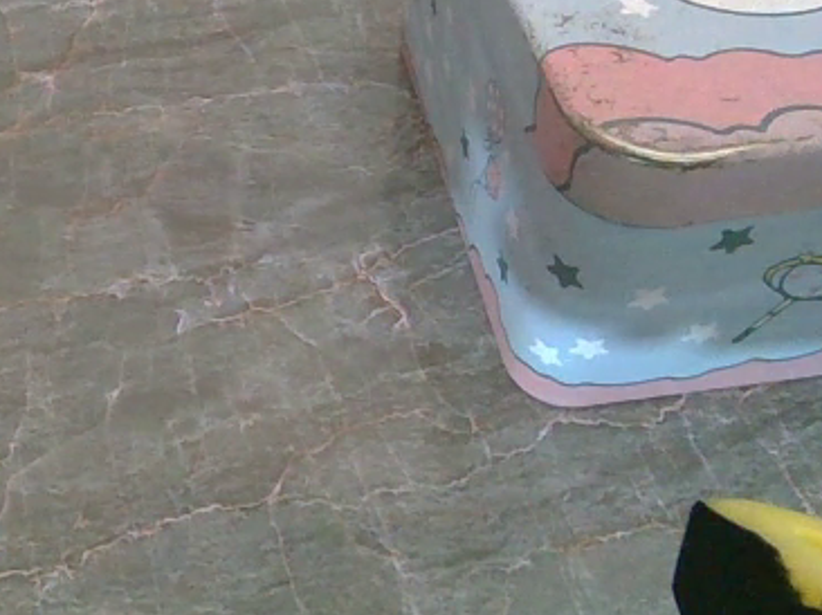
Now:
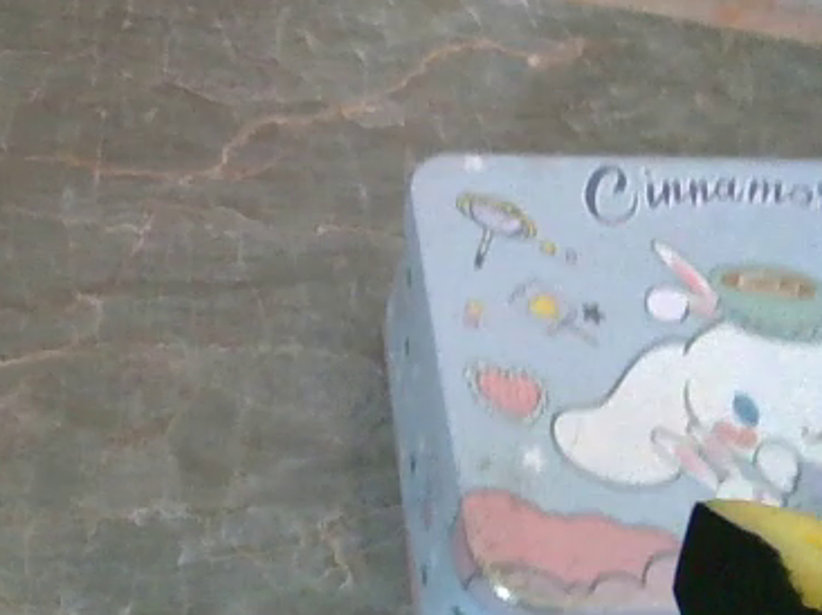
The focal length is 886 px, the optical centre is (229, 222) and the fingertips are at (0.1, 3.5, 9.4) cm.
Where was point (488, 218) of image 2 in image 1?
out of view
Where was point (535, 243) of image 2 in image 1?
out of view
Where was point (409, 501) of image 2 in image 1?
[467, 195]
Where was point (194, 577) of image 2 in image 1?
[199, 344]
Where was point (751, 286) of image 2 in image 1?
out of view
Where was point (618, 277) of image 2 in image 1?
out of view
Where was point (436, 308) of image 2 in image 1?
out of view
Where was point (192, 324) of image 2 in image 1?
[165, 81]
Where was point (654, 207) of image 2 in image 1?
out of view
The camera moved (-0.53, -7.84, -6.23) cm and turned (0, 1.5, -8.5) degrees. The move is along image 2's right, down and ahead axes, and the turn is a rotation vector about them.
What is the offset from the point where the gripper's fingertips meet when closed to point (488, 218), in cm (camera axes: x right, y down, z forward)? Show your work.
Same point in image 1: out of view, so can't triangulate
Estimated depth ≈ 24.6 cm
Right of the camera = (x - centre x) · depth / focal length = (488 - 229) · 24.6 / 886 = 7.2 cm
Down from the camera = (y - centre y) · depth / focal length = (218 - 222) · 24.6 / 886 = -0.1 cm
Offset = (right, down, depth) - fingertips = (7.2, -0.1, 24.6) - (0.1, 3.5, 9.4) = (7.1, -3.6, 15.2) cm
Would the fingertips close on that exact spot? no
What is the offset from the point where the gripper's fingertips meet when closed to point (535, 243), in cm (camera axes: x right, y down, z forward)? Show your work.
Same point in image 1: out of view, so can't triangulate
Estimated depth ≈ 24.0 cm
Right of the camera = (x - centre x) · depth / focal length = (535 - 229) · 24.0 / 886 = 8.3 cm
Down from the camera = (y - centre y) · depth / focal length = (243 - 222) · 24.0 / 886 = 0.6 cm
Offset = (right, down, depth) - fingertips = (8.3, 0.6, 24.0) - (0.1, 3.5, 9.4) = (8.2, -2.9, 14.6) cm
Would the fingertips close on that exact spot? no
